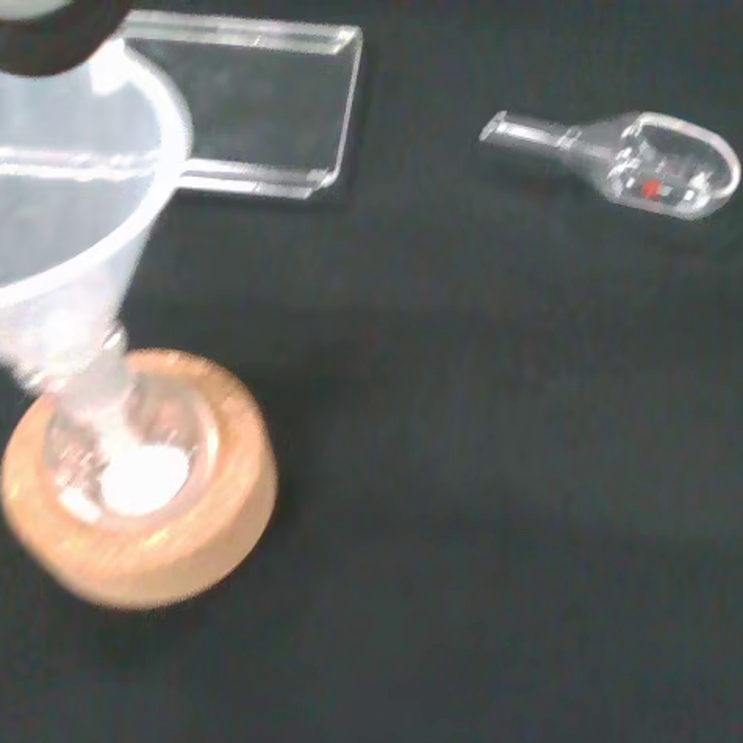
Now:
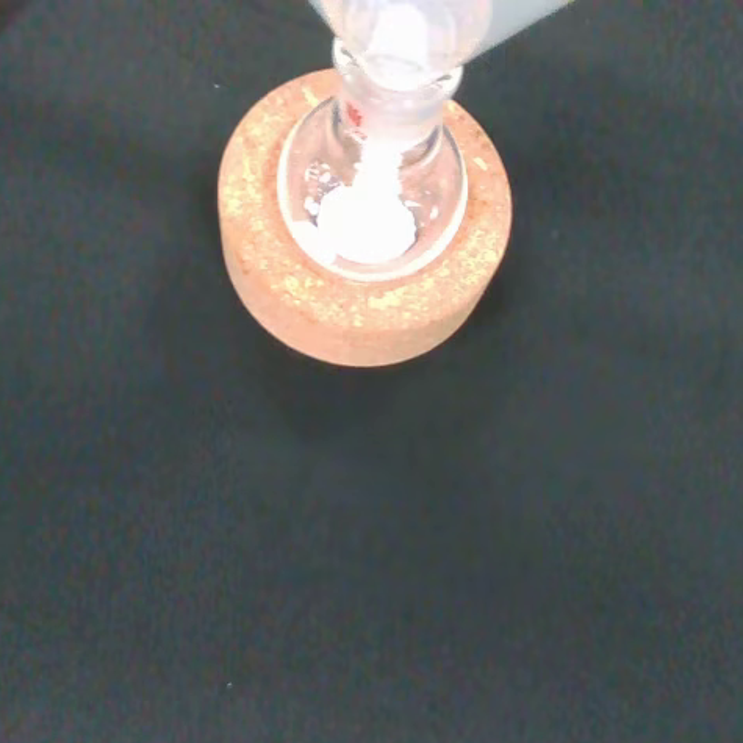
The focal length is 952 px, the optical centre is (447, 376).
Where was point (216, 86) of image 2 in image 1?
[25, 395]
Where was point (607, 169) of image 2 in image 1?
[375, 378]
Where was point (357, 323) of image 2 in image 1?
[130, 564]
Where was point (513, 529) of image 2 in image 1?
[323, 720]
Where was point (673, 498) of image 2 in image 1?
[473, 655]
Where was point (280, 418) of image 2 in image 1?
[95, 666]
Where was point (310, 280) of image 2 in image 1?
[85, 538]
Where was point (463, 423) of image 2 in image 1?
[266, 631]
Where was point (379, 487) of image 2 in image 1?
[191, 709]
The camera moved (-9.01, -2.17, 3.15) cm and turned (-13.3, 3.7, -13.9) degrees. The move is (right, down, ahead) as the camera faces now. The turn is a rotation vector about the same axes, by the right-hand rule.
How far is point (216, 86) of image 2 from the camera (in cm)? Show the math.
Same point in image 1: (25, 395)
Lens distortion: small
With the camera's turn undone = (25, 395) rotated by (13.3, -3.7, 13.9) degrees = (-31, 52)
Parallax in x = -31 − 216 = -247 px
Pixels from centre = -31 − 447 = -478 px
Depth = (focal length × move right − pixels from centre × move ahead) / parallax = (952 × (-9.01) − (-478) × 3.15) / (-247) = (-8577.52 − (-1505.7)) / (-247) = -7071.82 / (-247) = 28.6 cm
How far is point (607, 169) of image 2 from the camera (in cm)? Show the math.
Same point in image 1: (375, 378)
Lens distortion: small
With the camera's turn undone = (375, 378) rotated by (13.3, -3.7, 13.9) degrees = (339, 128)
Parallax in x = 339 − 607 = -268 px
Pixels from centre = 339 − 447 = -108 px
Depth = (focal length × move right − pixels from centre × move ahead) / parallax = (952 × (-9.01) − (-108) × 3.15) / (-268) = (-8577.52 − (-340.2)) / (-268) = -8237.32 / (-268) = 30.7 cm
